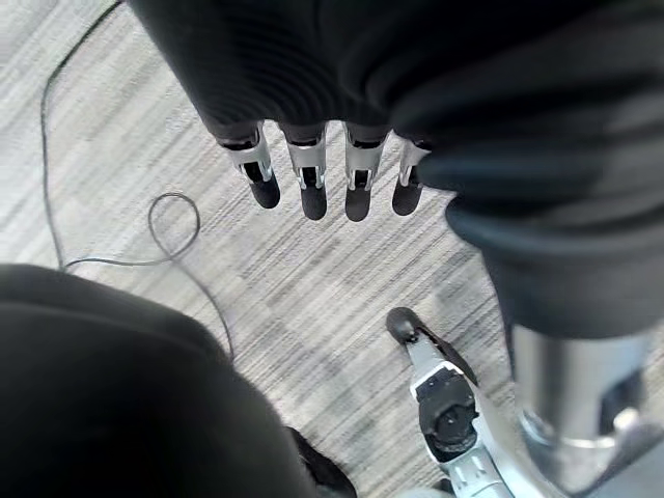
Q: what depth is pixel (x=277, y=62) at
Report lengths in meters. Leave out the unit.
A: 0.067
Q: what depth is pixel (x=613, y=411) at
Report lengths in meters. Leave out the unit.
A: 0.080
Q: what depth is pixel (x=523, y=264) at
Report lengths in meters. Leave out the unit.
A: 0.061
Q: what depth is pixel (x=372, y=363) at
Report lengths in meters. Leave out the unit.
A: 0.555
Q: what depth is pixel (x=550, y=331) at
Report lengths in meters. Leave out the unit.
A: 0.068
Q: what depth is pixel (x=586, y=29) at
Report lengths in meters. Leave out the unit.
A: 0.038
